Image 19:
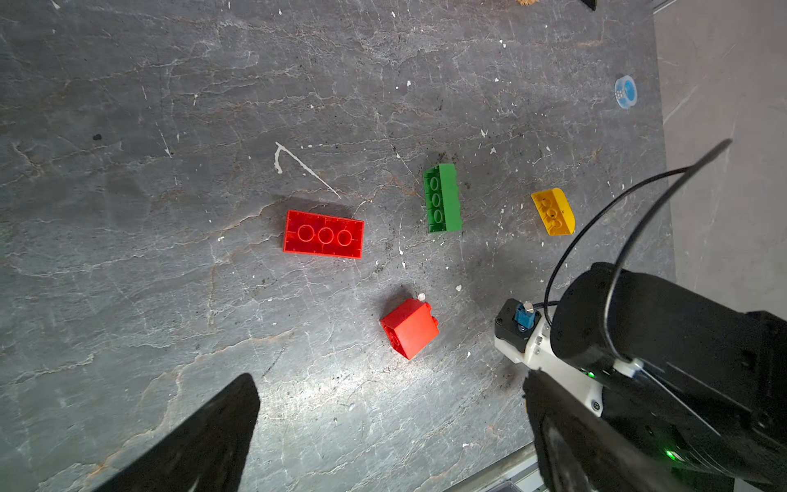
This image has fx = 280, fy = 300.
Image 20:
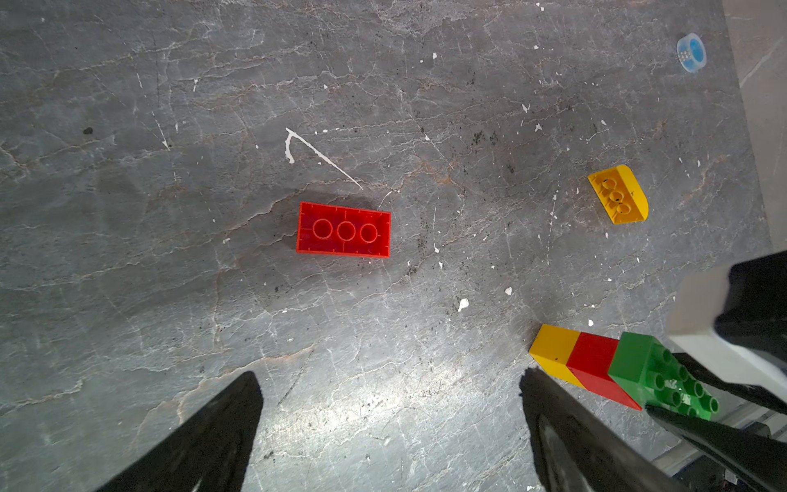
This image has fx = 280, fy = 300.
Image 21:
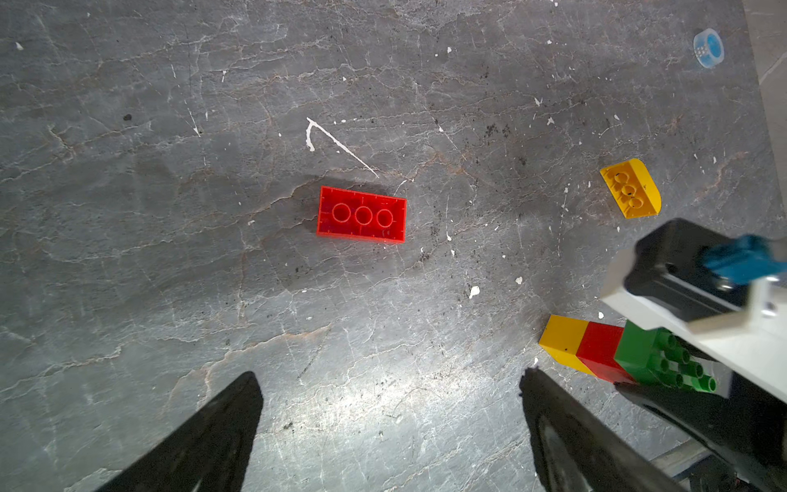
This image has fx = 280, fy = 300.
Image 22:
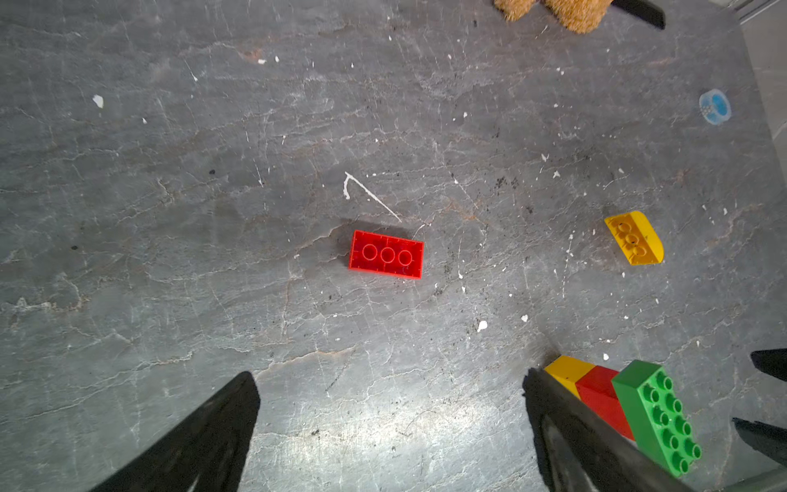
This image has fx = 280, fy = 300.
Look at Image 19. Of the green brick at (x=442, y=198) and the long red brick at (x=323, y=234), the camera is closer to the long red brick.
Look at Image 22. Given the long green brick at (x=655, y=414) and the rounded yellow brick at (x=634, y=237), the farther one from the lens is the rounded yellow brick.
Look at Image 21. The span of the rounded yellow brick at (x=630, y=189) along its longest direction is 7 cm.
